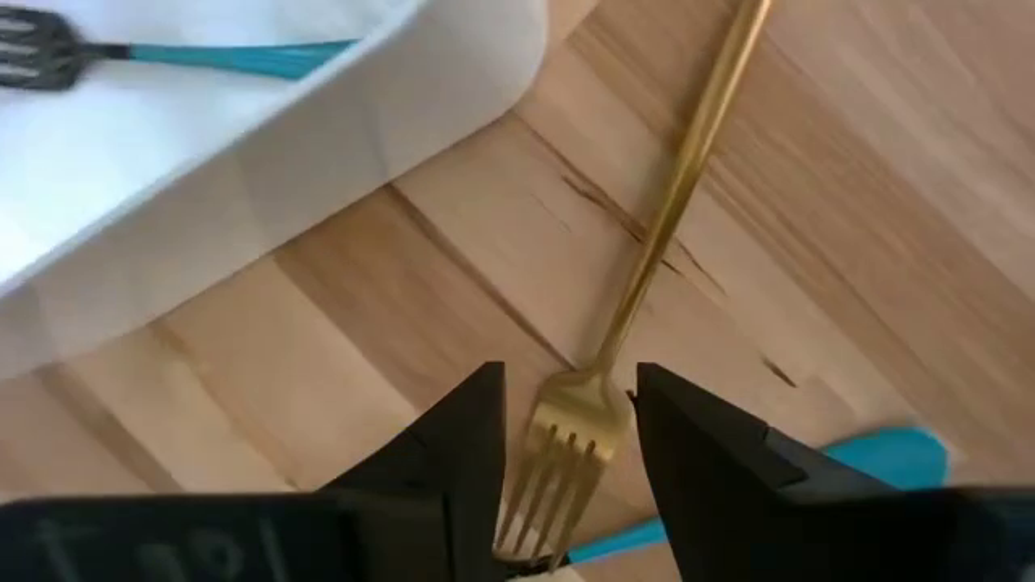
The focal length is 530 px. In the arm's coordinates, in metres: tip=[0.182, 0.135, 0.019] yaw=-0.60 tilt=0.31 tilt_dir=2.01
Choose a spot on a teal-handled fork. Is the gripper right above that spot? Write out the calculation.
Teal-handled fork: at (178, 59)
Going straight down, the gripper lands at: (599, 336)
Offset right in the picture ~ -0.120 m
Offset up in the picture ~ 0.074 m
Picture right, in the arm's axes = (cos(yaw), sin(yaw)) = (cos(-0.60), sin(-0.60)) = (0.825, -0.565)
Picture up, in the arm's axes = (-sin(yaw), cos(yaw)) = (0.565, 0.825)
Move = offset right * picture right + offset up * picture up = -0.120 * (0.825, -0.565) + 0.074 * (0.565, 0.825) = (-0.057, 0.129) m
Target = tip + move = (0.182, 0.135) + (-0.057, 0.129) = (0.125, 0.264) m
Distance to move = sqrt((-0.057)**2 + 0.129**2) = 0.141 m
Lined up (within 0.02 m)? 0.141 >= 0.02, so no
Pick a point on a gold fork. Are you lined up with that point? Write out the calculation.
Gold fork: at (649, 277)
Going straight down, the gripper lands at: (599, 336)
Offset right in the picture ~ 0.013 m
Offset up in the picture ~ 0.017 m
Picture right, in the arm's axes = (cos(yaw), sin(yaw)) = (cos(-0.60), sin(-0.60)) = (0.825, -0.565)
Picture up, in the arm's axes = (-sin(yaw), cos(yaw)) = (0.565, 0.825)
Move = offset right * picture right + offset up * picture up = 0.013 * (0.825, -0.565) + 0.017 * (0.565, 0.825) = (0.020, 0.007) m
Target = tip + move = (0.182, 0.135) + (0.020, 0.007) = (0.202, 0.142) m
Distance to move = sqrt(0.020**2 + 0.007**2) = 0.021 m
Lined up (within 0.02 m)? 0.021 >= 0.02, so no
